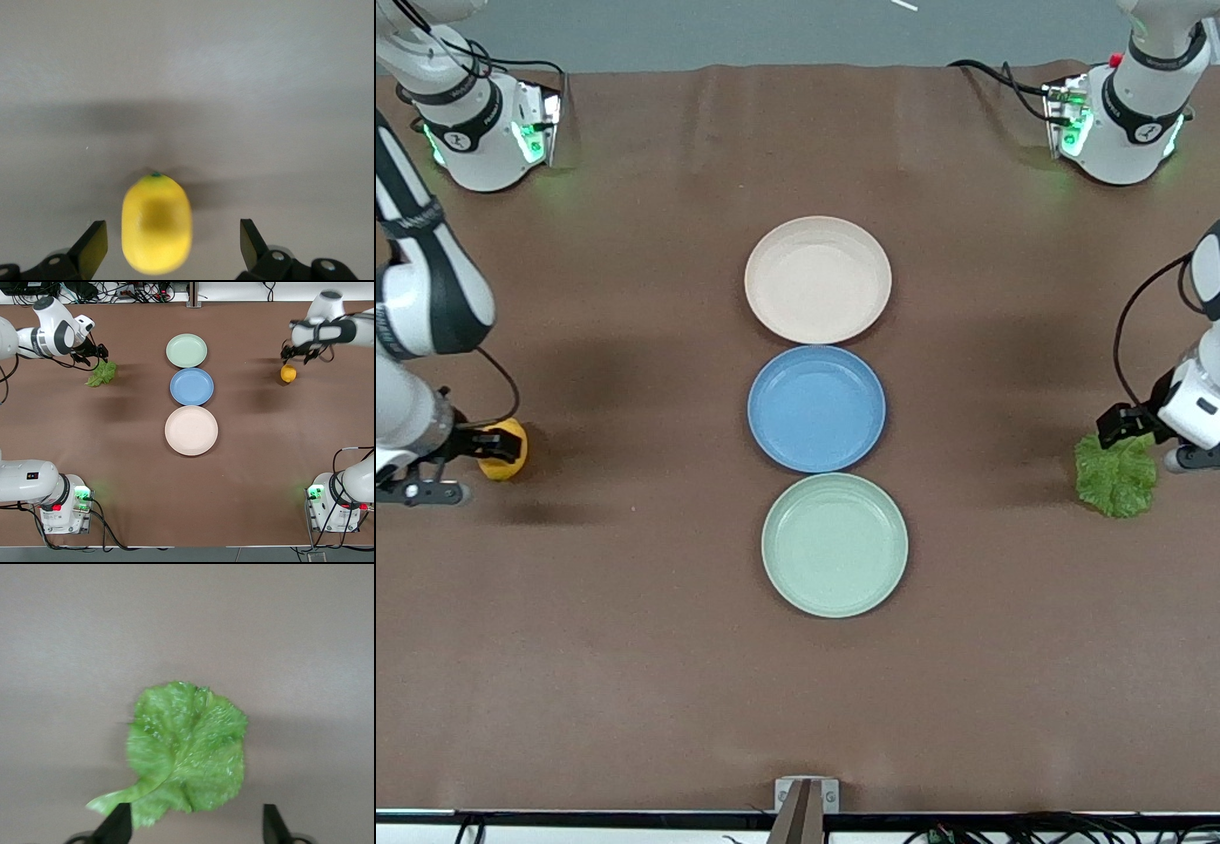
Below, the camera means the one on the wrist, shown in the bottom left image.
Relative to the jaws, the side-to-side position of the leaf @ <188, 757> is 13 mm left.
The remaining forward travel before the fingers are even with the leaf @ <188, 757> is 81 mm.
